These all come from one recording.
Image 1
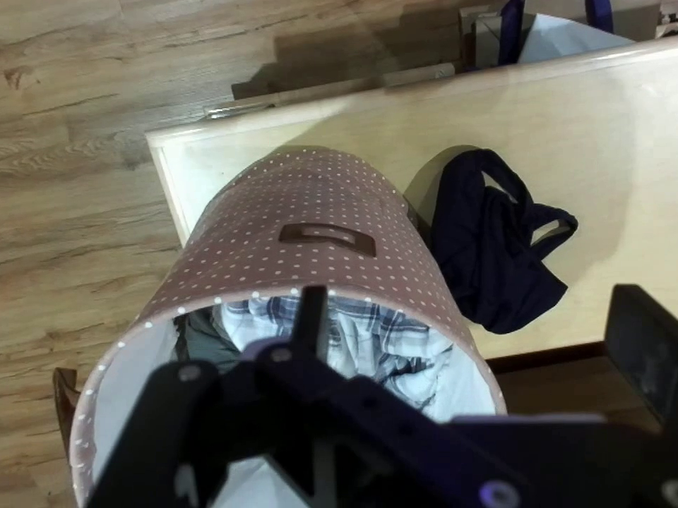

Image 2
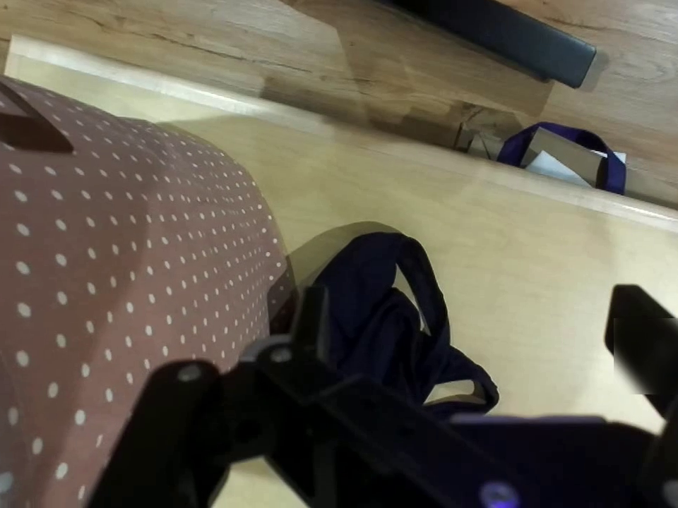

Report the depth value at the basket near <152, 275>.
254 mm.
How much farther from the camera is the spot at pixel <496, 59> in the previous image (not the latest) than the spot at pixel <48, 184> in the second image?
761 mm.
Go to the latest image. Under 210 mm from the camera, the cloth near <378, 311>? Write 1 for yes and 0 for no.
0
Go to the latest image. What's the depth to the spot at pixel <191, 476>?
87 mm.
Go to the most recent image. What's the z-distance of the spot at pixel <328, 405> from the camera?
92 mm.
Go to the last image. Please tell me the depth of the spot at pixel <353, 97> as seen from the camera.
1025 mm.
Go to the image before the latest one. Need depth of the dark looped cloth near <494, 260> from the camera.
741 mm.
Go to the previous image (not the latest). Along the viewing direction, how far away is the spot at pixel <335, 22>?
1142 mm.
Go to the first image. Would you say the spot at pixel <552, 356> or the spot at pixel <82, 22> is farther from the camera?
The spot at pixel <552, 356>.
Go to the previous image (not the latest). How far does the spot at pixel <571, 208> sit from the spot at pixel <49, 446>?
1628 mm.
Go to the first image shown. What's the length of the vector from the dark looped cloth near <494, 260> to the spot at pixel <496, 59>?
449 mm.
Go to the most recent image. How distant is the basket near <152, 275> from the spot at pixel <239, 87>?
869 mm.
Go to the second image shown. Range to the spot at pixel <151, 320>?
240 mm.
